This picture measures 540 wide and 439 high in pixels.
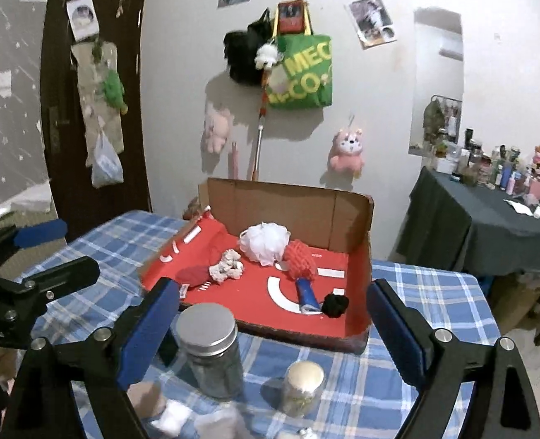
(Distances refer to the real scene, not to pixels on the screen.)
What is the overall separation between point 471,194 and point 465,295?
68.7 centimetres

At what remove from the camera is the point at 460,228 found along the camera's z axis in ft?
2.233

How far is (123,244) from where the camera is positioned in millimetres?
544

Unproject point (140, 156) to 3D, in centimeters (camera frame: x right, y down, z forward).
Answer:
(-95.2, -46.0, 167.1)

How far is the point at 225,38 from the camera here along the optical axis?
3.251 feet

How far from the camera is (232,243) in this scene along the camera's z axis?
568mm

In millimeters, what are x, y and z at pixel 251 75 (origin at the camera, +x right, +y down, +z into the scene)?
(-91, -711, 1116)

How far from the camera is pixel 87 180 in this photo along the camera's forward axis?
4.030 feet

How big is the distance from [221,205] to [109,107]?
1.276m

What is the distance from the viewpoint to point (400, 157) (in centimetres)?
121.8

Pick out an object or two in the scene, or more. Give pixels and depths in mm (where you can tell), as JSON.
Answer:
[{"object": "small gold-lidded jar", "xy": [304, 388], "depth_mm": 200}, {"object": "box", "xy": [286, 204], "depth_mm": 525}, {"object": "dark-clothed table", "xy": [522, 233]}]

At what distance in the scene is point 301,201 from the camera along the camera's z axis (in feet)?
1.683

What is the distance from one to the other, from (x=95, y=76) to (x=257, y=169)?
1149 millimetres

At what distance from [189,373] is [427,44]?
62.44 inches

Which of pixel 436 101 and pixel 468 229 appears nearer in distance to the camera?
pixel 468 229

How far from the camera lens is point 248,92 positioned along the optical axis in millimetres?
1313

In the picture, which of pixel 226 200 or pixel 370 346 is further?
pixel 226 200

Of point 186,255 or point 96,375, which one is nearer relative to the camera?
point 96,375
